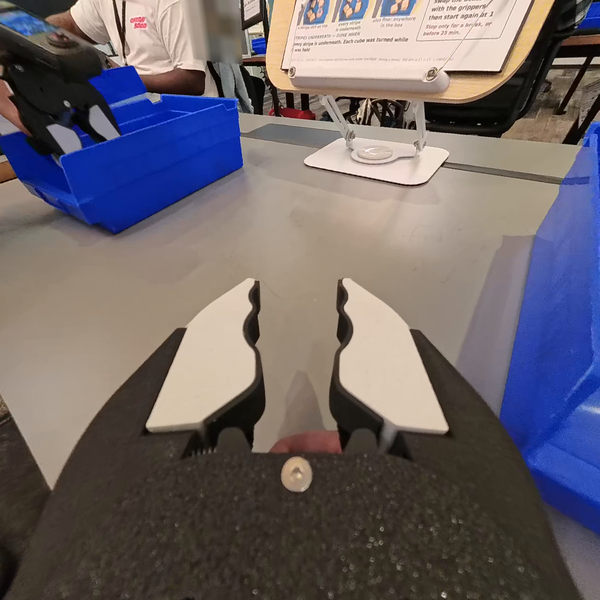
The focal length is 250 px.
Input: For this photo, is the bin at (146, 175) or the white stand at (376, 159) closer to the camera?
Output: the bin
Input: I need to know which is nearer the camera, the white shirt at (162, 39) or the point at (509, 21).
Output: the point at (509, 21)
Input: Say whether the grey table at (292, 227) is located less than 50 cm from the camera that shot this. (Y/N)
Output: Y
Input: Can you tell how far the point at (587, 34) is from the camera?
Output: 127.2 cm
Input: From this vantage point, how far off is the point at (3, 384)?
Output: 20.4 cm
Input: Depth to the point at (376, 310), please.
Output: 10.2 cm
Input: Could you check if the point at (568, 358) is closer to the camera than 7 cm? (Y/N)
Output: N
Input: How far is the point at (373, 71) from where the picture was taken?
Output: 29.8 cm
